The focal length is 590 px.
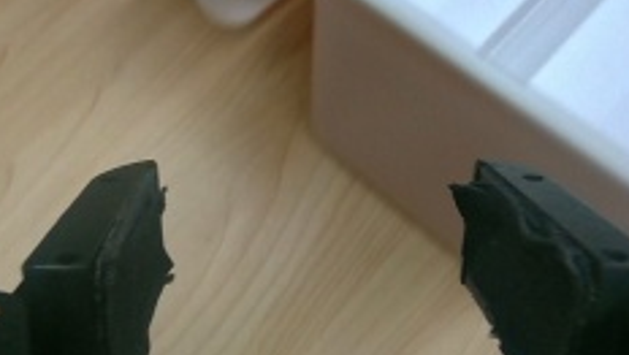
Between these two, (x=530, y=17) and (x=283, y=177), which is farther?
(x=283, y=177)

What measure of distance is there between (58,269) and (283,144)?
0.796 ft

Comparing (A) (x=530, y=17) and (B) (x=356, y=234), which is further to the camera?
(B) (x=356, y=234)

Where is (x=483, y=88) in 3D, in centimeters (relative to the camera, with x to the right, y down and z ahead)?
(5.1, -2.7, 18.4)

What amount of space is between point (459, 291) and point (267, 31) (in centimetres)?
18.0

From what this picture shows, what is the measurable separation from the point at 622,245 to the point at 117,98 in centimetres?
28.9

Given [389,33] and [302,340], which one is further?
[302,340]

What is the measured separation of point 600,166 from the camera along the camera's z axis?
0.173 meters

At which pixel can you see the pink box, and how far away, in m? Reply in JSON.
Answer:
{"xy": [408, 139], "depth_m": 0.241}

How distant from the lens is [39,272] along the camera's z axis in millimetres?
74

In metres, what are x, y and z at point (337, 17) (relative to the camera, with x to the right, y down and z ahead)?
(0.008, -0.056, 0.213)

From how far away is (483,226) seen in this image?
105 millimetres

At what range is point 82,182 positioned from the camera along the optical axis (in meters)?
0.300

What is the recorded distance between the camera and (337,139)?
0.289 metres

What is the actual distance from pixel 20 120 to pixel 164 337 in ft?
0.483

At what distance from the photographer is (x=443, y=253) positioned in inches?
11.48

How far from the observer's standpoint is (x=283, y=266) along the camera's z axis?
28.5 cm

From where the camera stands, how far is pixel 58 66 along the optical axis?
13.01 inches
